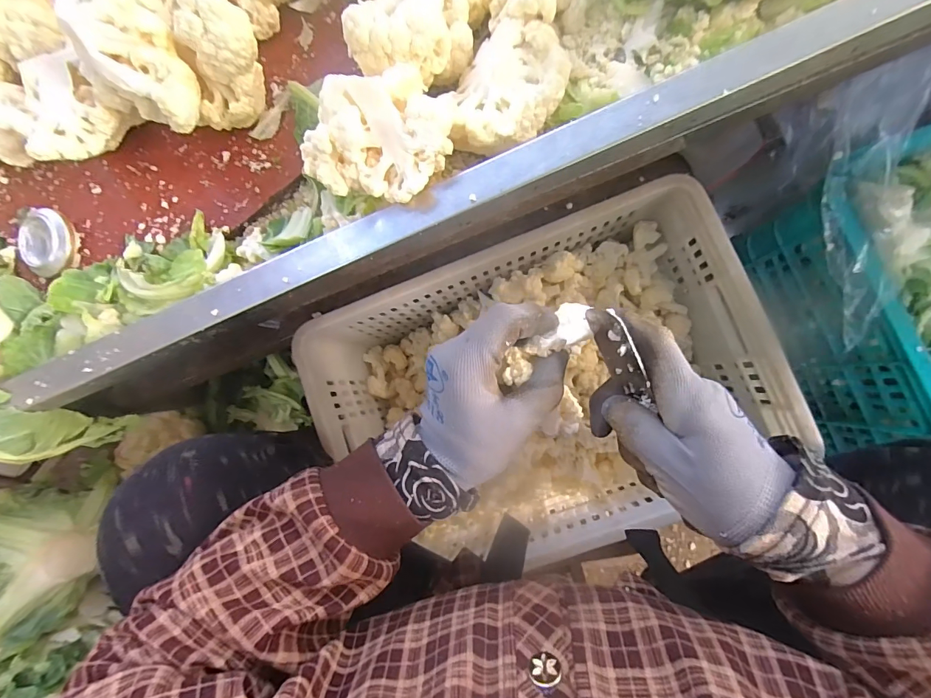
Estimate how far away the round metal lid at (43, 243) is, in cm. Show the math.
Opposite edges: (47, 207), (47, 279)
Actual size ≈ 6.7 cm
Size in pixels = 279 - 207 = 72 px
Focal length ≈ 410 px
Distance from the camera = focal length · actual size / size in pixels = 410 · 6.7 / 72 = 38.2 cm
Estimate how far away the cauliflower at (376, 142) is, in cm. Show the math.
Opposite edges: (299, 146), (453, 145)
Actual size ≈ 11.1 cm
Size in pixels = √((453 - 299)² + (146 - 145)²) = 154 px
Distance from the camera = focal length · actual size / size in pixels = 410 · 11.1 / 154 = 29.6 cm
